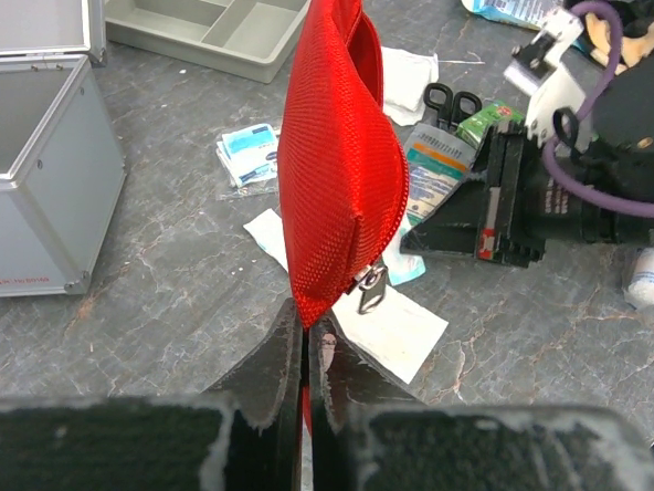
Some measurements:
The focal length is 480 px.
Is the separation between the point at (291, 223) and the camera under 0.06 meters?
Answer:
no
Roughly how far is the point at (71, 373) from the point at (503, 392) in the actual scene in m?
Answer:
My estimate is 0.337 meters.
Is the point at (71, 373) nearer than 0.3 meters to the camera or not?
Answer:
no
Of the point at (16, 135) and the point at (503, 392), which is a longer way from the camera?
Answer:
It's the point at (16, 135).
